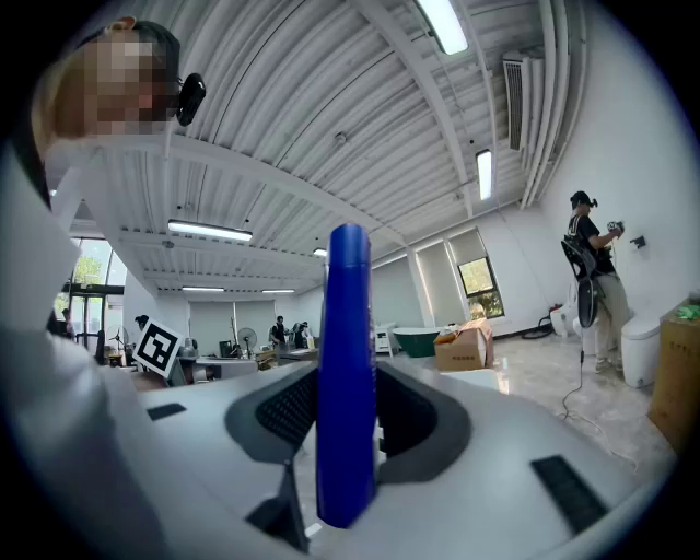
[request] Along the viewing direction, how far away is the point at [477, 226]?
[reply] I'd say 3285 mm.
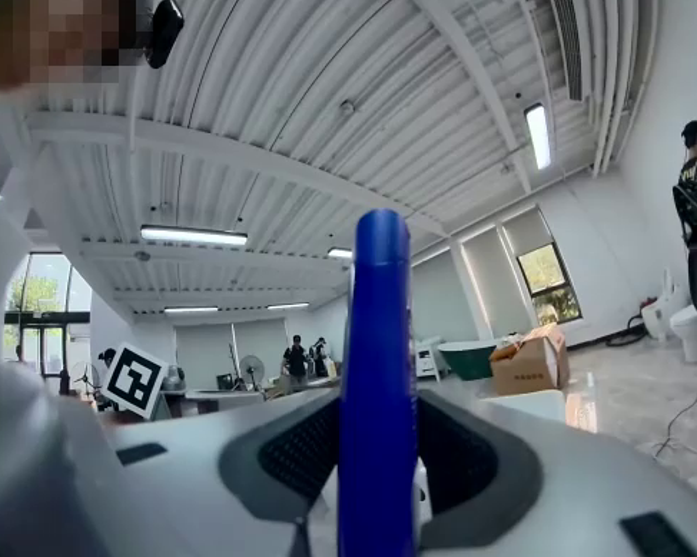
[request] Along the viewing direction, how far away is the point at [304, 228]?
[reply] I'd say 3242 mm.
